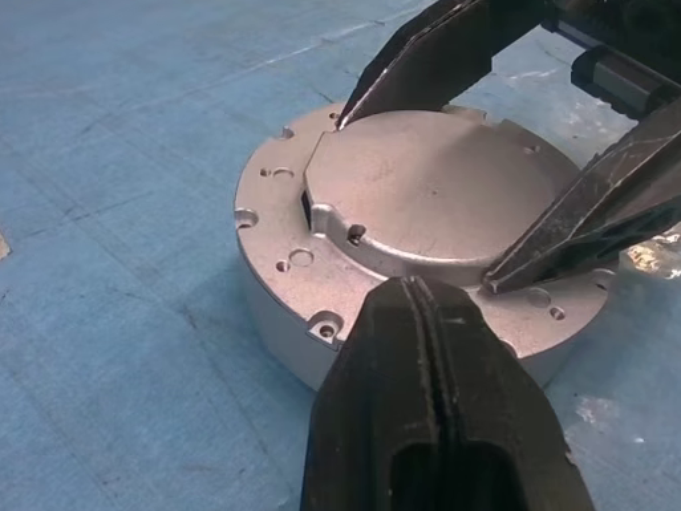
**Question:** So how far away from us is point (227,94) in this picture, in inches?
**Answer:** 9.2

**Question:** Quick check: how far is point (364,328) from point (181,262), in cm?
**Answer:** 10.1

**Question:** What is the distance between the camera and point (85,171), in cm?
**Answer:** 19.4

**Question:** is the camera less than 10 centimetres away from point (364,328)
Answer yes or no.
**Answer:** yes

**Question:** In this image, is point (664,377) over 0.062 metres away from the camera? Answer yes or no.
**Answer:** yes

